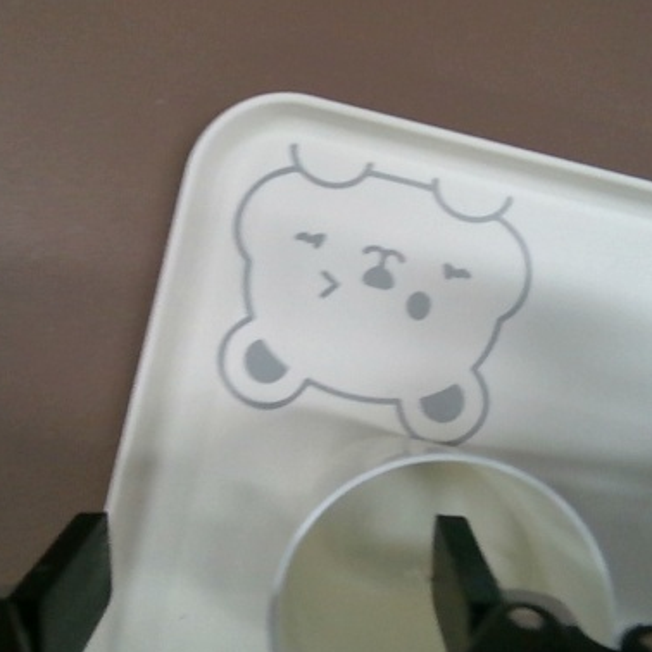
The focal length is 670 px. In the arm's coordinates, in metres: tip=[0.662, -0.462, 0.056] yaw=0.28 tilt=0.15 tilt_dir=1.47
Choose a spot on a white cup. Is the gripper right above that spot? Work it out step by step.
White cup: at (359, 647)
Where the gripper would land: (272, 503)
Error right in the image: about 0.026 m
Error up in the image: about -0.038 m
Image right, in the arm's axes = (cos(yaw), sin(yaw)) = (cos(0.28), sin(0.28)) = (0.961, 0.276)
Image up, in the arm's axes = (-sin(yaw), cos(yaw)) = (-0.276, 0.961)
Move = error right * image right + error up * image up = 0.026 * (0.961, 0.276) + (-0.038) * (-0.276, 0.961) = (0.035, -0.029) m
Target = tip + move = (0.662, -0.462) + (0.035, -0.029) = (0.697, -0.491) m
Length of the move = sqrt(0.035^2 + (-0.029)^2) = 0.045 m
Lined up (within 0.02 m)? 0.045 >= 0.02, so no
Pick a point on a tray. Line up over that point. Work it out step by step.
Tray: at (630, 340)
Where the gripper would land: (272, 503)
Error right in the image: about 0.125 m
Error up in the image: about 0.052 m
Image right, in the arm's axes = (cos(yaw), sin(yaw)) = (cos(0.28), sin(0.28)) = (0.961, 0.276)
Image up, in the arm's axes = (-sin(yaw), cos(yaw)) = (-0.276, 0.961)
Move = error right * image right + error up * image up = 0.125 * (0.961, 0.276) + 0.052 * (-0.276, 0.961) = (0.106, 0.084) m
Target = tip + move = (0.662, -0.462) + (0.106, 0.084) = (0.768, -0.378) m
Length of the move = sqrt(0.106^2 + 0.084^2) = 0.135 m
Lined up to begin with (within 0.02 m)? 0.135 >= 0.02, so no
